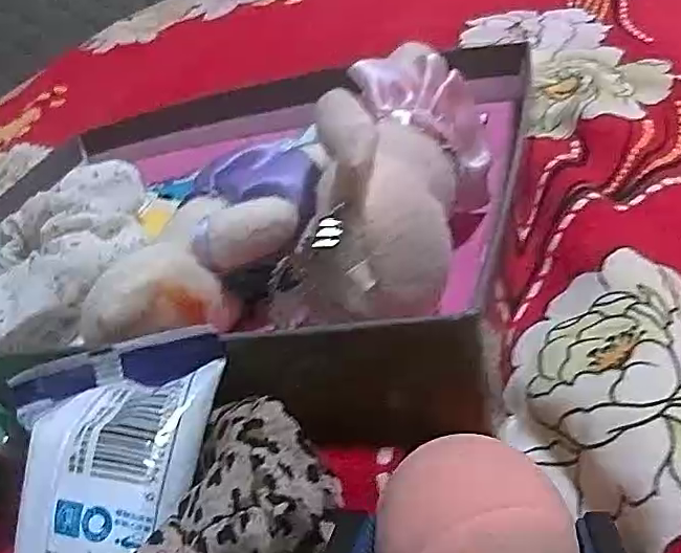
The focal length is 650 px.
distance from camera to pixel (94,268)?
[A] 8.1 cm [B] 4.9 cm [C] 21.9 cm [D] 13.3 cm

[C] 21.9 cm

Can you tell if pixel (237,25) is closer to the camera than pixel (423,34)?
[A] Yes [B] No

[B] No

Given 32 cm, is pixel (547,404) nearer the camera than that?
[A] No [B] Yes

[B] Yes

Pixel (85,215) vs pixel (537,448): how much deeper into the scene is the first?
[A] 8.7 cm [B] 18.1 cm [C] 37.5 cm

[A] 8.7 cm

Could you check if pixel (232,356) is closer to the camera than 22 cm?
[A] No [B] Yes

[B] Yes

